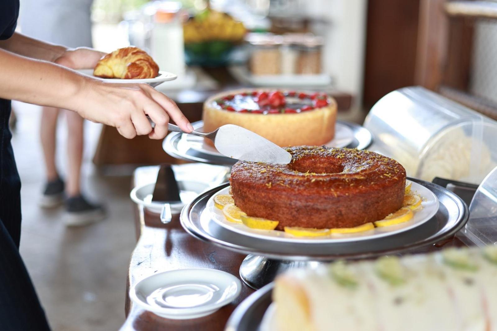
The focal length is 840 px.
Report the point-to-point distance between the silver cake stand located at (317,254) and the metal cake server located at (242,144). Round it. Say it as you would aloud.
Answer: Twenty-eight centimetres.
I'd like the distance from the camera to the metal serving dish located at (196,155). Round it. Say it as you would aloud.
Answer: One hundred forty-four centimetres.
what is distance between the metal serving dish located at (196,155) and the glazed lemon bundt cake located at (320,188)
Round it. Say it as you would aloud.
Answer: Thirty-nine centimetres.
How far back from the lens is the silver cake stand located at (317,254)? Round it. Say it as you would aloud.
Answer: One hundred one centimetres.
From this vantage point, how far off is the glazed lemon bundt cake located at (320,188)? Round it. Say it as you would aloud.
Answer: One hundred ten centimetres.
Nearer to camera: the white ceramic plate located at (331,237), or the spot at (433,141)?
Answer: The white ceramic plate located at (331,237).
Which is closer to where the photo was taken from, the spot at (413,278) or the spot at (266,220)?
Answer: The spot at (413,278).
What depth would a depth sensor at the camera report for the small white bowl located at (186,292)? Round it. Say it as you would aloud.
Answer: One hundred twelve centimetres.
